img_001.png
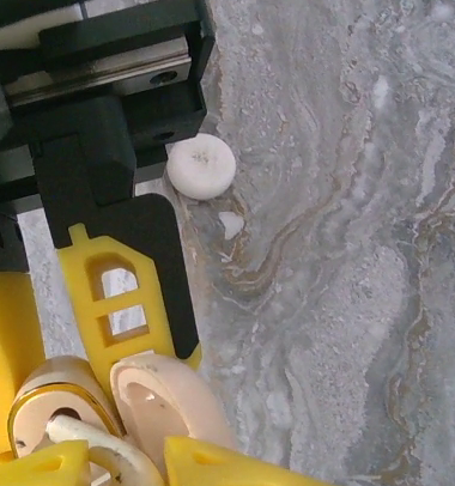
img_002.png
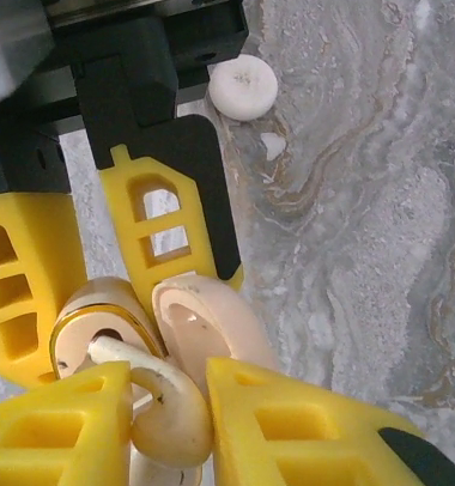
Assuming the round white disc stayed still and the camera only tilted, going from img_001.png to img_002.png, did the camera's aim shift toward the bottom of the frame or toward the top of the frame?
toward the bottom of the frame

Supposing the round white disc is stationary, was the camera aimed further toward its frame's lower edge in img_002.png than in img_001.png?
yes

